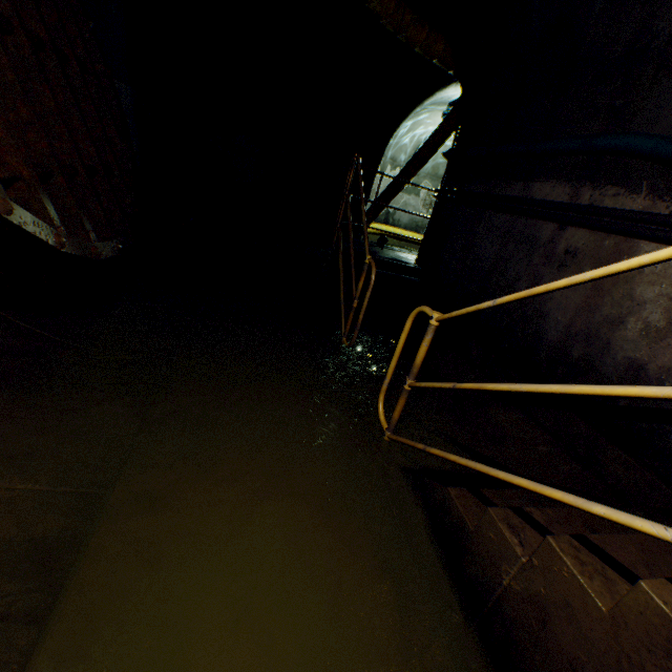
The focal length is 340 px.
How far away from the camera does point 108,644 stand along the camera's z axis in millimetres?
1288

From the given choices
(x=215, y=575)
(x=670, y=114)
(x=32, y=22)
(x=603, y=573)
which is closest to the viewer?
(x=603, y=573)

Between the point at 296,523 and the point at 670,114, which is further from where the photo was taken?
the point at 670,114

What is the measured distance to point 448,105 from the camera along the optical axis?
10.1 m

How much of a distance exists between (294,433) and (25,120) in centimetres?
248

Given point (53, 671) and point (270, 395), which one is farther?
point (270, 395)

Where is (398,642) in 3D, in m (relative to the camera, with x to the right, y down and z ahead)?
(0.29, 1.41, 1.54)

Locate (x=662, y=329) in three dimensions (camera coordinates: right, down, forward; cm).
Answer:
(212, -4, 218)

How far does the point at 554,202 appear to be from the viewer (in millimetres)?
3027

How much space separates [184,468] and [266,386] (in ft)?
3.60

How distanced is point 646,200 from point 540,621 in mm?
2719

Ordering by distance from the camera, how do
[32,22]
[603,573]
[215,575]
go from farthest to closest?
1. [32,22]
2. [215,575]
3. [603,573]

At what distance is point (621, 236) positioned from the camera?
2.50m

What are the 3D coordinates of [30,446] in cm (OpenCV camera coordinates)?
(-160, 58, 177)

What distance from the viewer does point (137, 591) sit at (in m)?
1.46

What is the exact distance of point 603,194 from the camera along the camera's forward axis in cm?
267

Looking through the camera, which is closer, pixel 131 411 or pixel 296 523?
pixel 296 523

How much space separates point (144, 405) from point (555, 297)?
3405 mm

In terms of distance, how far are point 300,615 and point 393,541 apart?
26.9 inches

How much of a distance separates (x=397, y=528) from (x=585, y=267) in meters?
2.50

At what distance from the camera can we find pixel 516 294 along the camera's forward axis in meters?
1.53

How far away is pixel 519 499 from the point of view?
1885 mm

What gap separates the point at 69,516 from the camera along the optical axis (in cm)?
154
